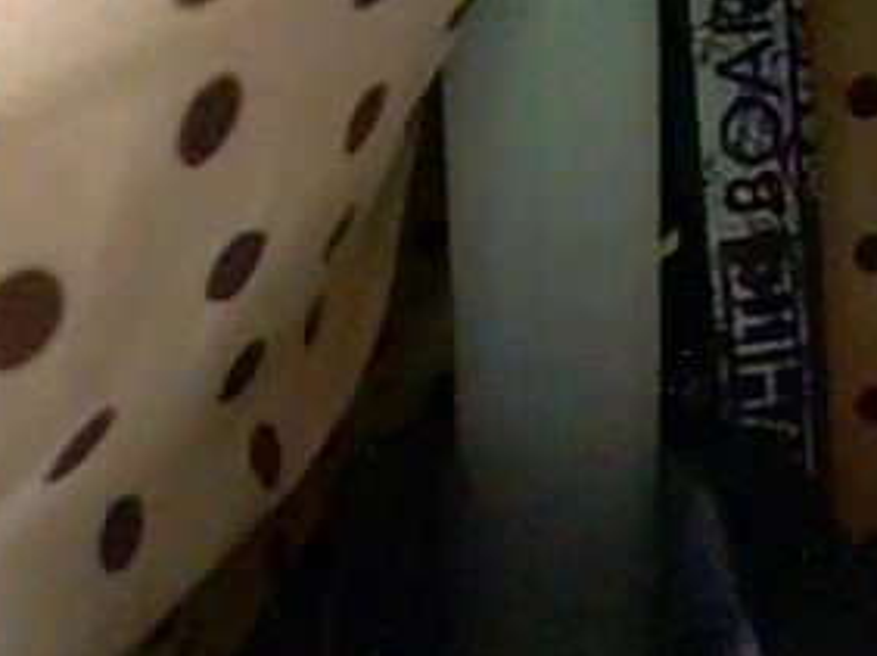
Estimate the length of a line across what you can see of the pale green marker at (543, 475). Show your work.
Physical size ≈ 1.4 cm
Edge pixels: (460, 477), (656, 474)
Size in the image = √((656 − 460)² + (477 − 474)²) = 196 px
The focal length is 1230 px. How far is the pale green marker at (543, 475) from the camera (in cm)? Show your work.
Depth = focal length × physical size / size in the image = 1230 × 1.4 / 196 = 8.8 cm
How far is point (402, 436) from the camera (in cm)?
9.0
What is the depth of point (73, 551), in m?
0.066
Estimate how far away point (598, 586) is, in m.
0.086
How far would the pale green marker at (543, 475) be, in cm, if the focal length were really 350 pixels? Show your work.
Depth = focal length × physical size / size in the image = 350 × 1.4 / 196 = 2.5 cm
